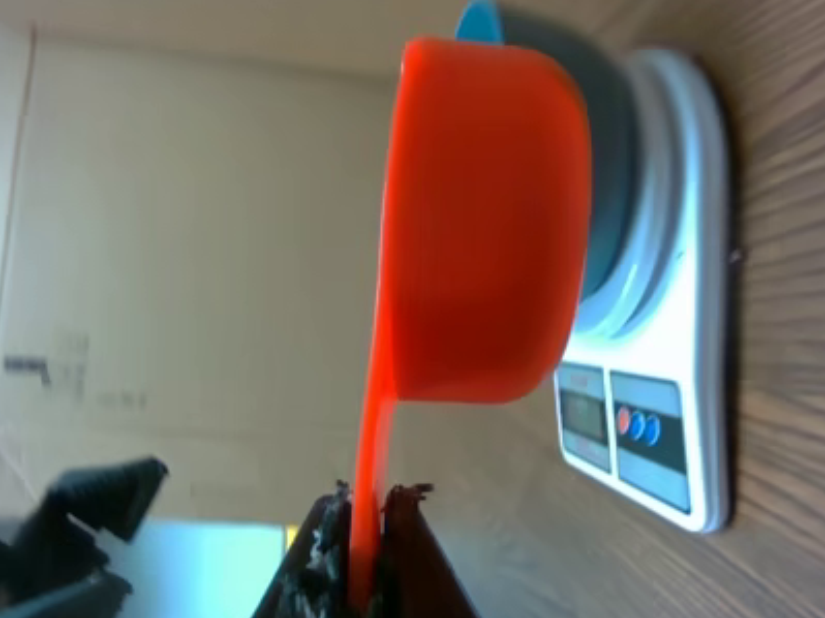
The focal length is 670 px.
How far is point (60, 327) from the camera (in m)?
1.131
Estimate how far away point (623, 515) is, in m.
0.359
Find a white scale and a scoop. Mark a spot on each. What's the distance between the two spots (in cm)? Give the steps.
White scale: at (639, 379), depth ≈ 31.0 cm
Scoop: at (486, 174), depth ≈ 8.8 cm
Difference in the image plane ≈ 12.0 cm
Depth difference = 31.0 - 8.8 = 22.2 cm
Straight-line distance = √(difference in the image plane² + depth difference²) = √(12.0² + 22.2²) = 25.2 cm
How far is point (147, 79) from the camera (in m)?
1.094
